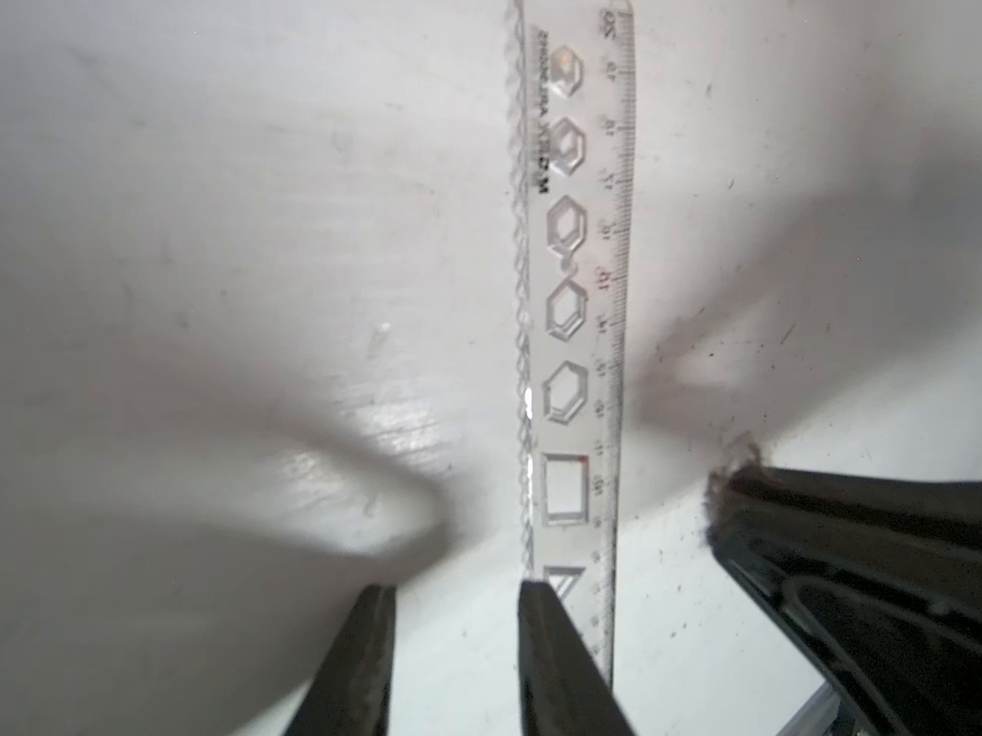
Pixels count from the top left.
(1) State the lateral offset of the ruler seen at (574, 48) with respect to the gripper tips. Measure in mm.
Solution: 20 millimeters to the right
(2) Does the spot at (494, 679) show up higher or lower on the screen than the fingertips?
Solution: Lower
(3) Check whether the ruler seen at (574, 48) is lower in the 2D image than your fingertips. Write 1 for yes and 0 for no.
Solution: 0
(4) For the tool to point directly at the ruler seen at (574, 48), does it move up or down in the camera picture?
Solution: Up
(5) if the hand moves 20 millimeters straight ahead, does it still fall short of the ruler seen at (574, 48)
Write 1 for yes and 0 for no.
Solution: 1
